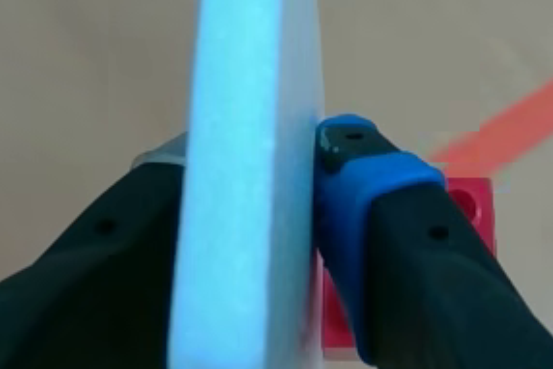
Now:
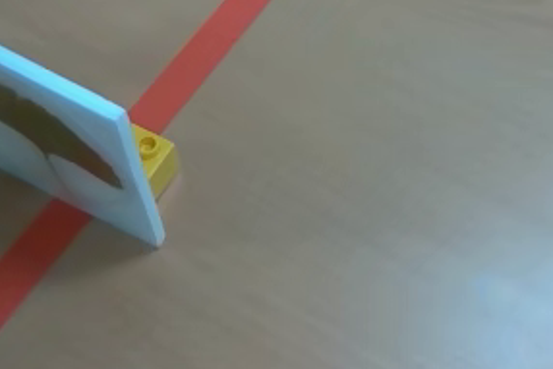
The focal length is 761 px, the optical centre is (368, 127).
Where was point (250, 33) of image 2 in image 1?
hidden
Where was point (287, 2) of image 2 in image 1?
hidden
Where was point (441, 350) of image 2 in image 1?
out of view
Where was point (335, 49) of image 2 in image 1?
hidden
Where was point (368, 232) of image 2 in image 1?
out of view
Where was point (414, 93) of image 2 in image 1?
out of view
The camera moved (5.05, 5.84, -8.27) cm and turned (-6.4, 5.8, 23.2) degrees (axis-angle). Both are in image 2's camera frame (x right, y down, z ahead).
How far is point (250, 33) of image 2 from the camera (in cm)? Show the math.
In image 1: hidden, so can't triangulate
Depth by eye ≈ 37.8 cm
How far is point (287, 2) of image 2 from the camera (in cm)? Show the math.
In image 1: hidden, so can't triangulate
Depth by eye ≈ 38.9 cm
